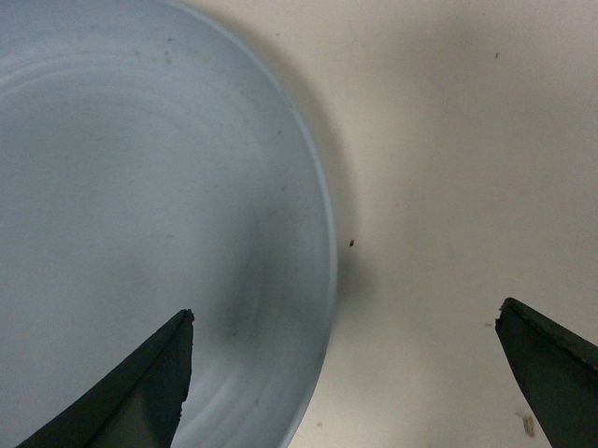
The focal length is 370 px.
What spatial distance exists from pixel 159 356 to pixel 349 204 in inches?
3.87

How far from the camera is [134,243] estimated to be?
155 mm

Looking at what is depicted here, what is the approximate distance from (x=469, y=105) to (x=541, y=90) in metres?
0.03

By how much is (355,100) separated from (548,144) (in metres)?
0.08

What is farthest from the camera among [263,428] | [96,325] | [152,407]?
[96,325]

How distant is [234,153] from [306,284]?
0.06 metres

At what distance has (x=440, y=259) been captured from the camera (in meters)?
0.15

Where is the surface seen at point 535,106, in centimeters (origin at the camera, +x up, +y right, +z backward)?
(5.1, 10.0, -15.6)

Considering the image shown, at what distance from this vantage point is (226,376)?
0.472ft

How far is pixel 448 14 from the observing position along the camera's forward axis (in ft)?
0.54

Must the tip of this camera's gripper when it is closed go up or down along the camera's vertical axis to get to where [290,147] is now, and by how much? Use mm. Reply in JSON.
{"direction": "up", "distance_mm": 53}

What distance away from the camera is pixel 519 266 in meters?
0.15

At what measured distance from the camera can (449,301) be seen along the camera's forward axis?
148 millimetres

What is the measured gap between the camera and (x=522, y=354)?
91 mm

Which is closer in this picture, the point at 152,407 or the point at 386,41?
the point at 152,407

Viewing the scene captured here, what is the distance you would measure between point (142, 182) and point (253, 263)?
0.06m

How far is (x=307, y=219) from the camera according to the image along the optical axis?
5.50 inches

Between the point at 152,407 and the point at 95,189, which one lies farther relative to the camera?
the point at 95,189

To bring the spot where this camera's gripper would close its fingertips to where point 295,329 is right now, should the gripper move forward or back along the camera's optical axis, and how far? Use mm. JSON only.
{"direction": "forward", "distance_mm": 36}

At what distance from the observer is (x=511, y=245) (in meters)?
0.15

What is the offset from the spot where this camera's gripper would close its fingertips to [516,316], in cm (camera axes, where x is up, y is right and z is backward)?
(0.0, 4.7, 0.7)

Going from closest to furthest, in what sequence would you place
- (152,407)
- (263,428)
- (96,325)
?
(152,407) < (263,428) < (96,325)

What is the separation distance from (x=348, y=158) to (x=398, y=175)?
0.02 meters

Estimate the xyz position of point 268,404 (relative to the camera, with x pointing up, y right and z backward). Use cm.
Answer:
(-6.4, -1.1, -13.4)

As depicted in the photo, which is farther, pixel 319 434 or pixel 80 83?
pixel 80 83

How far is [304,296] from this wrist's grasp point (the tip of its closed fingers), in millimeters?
37

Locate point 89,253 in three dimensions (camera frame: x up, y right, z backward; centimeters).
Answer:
(-1.0, -8.9, -15.6)
